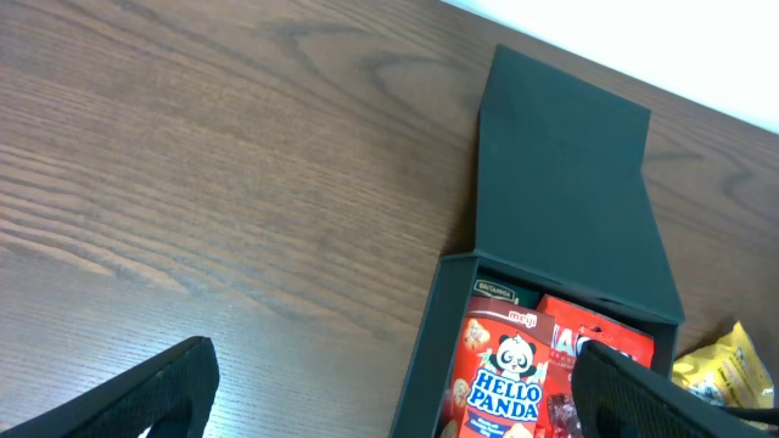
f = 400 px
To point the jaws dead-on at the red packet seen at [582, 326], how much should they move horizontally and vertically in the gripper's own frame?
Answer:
It's 6.5 inches to the right and 6.3 inches down in the gripper's frame.
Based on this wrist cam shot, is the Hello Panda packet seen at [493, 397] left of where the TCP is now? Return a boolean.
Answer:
false
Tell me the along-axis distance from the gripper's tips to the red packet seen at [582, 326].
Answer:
I'd say 7.6 inches.
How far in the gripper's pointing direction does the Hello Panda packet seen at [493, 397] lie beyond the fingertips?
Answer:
Approximately 5.0 inches.
